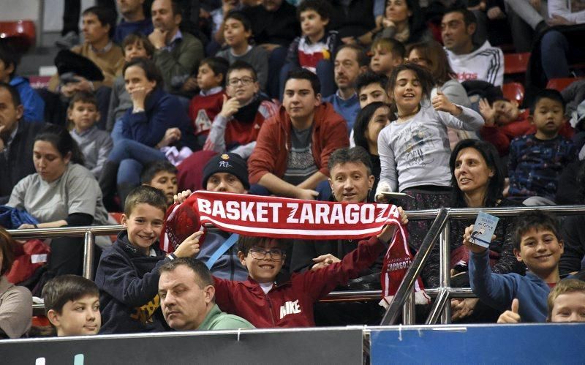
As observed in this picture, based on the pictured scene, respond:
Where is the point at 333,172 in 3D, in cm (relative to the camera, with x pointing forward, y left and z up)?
(1330, -24, 6)

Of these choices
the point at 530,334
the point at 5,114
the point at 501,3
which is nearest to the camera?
the point at 530,334

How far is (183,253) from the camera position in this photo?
11711 millimetres

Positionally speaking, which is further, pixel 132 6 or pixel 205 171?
pixel 132 6

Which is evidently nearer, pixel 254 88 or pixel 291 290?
pixel 291 290

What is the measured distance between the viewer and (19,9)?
26.3 metres

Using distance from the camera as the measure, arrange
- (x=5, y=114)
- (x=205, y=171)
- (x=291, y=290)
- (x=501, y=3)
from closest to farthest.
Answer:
1. (x=291, y=290)
2. (x=205, y=171)
3. (x=5, y=114)
4. (x=501, y=3)

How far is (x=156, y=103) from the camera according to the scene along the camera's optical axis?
18.7 m

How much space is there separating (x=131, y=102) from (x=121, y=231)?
724cm

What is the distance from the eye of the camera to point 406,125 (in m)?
14.4

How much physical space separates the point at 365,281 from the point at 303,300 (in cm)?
98

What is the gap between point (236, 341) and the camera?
9.50 metres

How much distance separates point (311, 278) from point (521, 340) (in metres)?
2.60

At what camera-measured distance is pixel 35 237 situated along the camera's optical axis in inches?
526

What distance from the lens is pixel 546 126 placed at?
52.8 feet

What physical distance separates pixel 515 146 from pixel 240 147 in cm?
255

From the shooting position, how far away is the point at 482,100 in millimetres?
16828

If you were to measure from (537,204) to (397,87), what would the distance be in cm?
119

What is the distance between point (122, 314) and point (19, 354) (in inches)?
97.7

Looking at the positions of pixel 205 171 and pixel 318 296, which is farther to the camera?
pixel 205 171

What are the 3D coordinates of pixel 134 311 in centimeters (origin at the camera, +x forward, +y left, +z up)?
(1220, 86, -70)

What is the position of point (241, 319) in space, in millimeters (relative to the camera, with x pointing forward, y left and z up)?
(10773, 243, -655)

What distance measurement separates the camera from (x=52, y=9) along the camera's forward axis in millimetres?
26203
